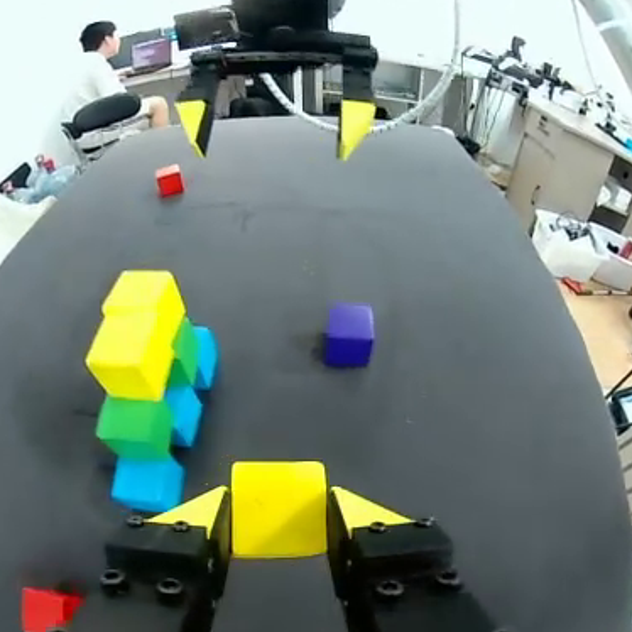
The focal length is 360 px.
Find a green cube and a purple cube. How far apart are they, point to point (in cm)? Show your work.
Green cube: at (132, 426), depth ~ 16.2 cm
Purple cube: at (350, 332), depth ~ 22.8 cm
Difference across the image ~ 12.9 cm
Depth difference = 22.8 - 16.2 = 6.6 cm
Distance = sqrt(difference across the image**2 + depth difference**2) = sqrt(12.9**2 + 6.6**2) = 14.5 cm
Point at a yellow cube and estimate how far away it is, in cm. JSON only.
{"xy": [279, 497], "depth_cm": 10.8}
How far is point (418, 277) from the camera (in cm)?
29.9
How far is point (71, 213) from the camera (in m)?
0.421
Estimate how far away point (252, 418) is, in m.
0.230
